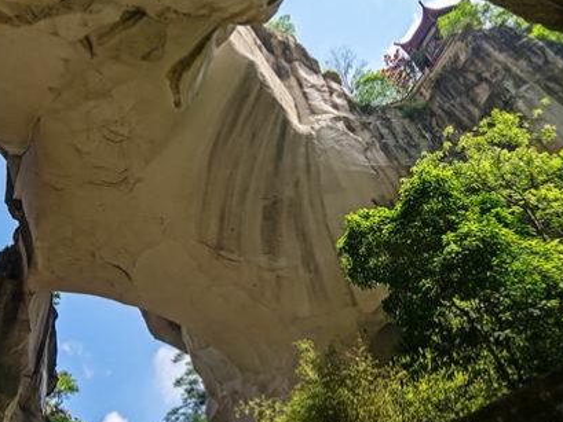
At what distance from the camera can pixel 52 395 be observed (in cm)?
1878

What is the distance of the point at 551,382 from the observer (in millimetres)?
5769

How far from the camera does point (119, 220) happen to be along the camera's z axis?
11319mm

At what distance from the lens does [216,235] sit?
37.9ft

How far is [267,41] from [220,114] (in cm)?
325

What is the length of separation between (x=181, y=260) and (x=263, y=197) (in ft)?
7.39

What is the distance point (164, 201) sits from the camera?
11211mm

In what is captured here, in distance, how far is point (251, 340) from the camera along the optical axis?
42.2 feet

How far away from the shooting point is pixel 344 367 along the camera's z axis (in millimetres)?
7645

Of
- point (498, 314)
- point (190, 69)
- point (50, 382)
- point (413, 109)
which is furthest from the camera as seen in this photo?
point (50, 382)

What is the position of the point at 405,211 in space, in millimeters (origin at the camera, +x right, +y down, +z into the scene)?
(1725, -5, 8152)

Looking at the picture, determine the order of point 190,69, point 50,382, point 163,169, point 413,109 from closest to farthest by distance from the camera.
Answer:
point 190,69, point 163,169, point 413,109, point 50,382

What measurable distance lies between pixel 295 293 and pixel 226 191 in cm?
257

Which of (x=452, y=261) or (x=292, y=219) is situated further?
(x=292, y=219)

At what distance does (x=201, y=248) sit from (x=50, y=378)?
9.49m

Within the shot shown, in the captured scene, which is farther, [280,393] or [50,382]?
[50,382]

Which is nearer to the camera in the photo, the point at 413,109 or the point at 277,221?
the point at 277,221

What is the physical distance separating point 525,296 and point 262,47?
835 cm

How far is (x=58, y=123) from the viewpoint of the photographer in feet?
30.8

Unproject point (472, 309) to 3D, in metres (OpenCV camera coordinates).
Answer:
(2.30, 1.20, 7.11)

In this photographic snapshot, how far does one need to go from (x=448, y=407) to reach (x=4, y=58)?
7324mm

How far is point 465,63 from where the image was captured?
15.4 meters

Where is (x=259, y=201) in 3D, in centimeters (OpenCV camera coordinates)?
(-49, -21, 1167)
